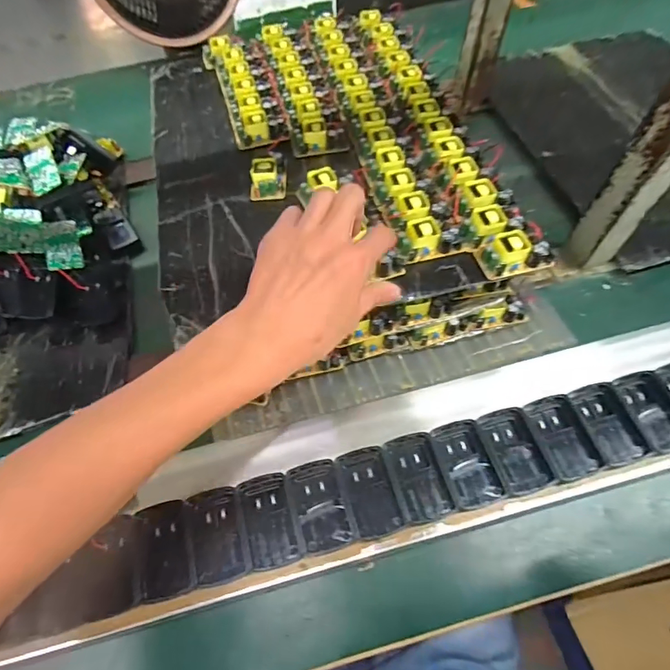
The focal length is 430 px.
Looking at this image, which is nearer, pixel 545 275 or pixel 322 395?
pixel 322 395

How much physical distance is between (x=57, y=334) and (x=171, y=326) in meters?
0.21

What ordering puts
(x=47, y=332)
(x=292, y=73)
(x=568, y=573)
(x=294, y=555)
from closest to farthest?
(x=294, y=555) → (x=568, y=573) → (x=47, y=332) → (x=292, y=73)

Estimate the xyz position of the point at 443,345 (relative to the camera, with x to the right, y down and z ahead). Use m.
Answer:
(0.119, 0.012, 0.480)

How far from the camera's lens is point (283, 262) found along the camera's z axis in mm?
299

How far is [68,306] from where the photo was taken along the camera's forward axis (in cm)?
50.3

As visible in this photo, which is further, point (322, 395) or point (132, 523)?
point (322, 395)

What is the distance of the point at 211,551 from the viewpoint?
1.090ft

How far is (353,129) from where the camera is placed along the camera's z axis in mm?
509

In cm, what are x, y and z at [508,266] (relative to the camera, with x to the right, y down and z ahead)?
(15.8, -6.1, 40.6)

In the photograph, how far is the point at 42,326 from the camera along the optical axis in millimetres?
511

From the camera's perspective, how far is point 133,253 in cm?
57.1

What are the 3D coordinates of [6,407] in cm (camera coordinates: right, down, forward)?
(-35.4, 7.9, 44.9)

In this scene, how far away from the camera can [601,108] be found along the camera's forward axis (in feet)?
2.23

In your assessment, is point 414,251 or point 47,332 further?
point 47,332

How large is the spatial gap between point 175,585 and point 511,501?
27.3 centimetres

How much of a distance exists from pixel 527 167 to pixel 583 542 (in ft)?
1.63

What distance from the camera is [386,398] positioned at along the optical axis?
0.45 m

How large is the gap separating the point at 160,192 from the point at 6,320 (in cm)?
24.2

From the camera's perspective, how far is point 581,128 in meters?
0.66

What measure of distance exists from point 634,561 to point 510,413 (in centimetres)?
17.0

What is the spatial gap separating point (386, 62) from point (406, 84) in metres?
0.06

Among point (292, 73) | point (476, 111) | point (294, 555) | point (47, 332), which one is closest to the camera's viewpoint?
point (294, 555)
